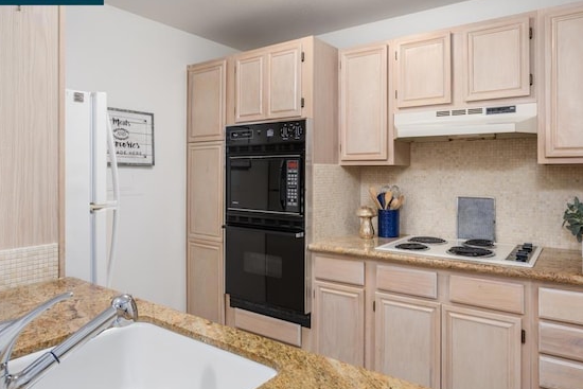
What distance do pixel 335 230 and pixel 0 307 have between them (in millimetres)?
1933

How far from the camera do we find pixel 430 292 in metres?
2.15

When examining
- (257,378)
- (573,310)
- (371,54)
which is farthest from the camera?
(371,54)

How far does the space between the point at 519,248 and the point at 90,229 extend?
7.50 ft

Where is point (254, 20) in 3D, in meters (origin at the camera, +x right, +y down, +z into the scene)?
(-0.26, -1.27, 3.08)

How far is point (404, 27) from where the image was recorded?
9.69ft

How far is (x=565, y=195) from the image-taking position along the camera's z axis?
7.68ft

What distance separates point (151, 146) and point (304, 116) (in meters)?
1.19

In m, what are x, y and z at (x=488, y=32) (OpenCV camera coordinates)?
(1.07, -0.89, 2.26)

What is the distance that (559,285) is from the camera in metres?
1.80

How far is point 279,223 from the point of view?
2722 millimetres

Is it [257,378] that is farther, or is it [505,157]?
[505,157]

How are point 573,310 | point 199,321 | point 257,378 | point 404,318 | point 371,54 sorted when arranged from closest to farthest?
point 257,378 → point 199,321 → point 573,310 → point 404,318 → point 371,54

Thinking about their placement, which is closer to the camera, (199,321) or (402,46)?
(199,321)

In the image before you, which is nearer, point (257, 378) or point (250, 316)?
point (257, 378)

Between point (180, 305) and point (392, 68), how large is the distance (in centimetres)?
235

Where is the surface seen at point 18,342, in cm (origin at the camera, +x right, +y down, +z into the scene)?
(-66, 36, 104)

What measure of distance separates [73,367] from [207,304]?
2180 mm

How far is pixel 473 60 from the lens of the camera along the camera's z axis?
2.31 m

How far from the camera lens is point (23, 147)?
1525mm

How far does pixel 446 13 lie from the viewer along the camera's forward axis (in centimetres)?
278

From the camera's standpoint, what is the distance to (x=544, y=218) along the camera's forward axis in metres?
2.41

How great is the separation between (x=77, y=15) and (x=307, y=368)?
2696 millimetres
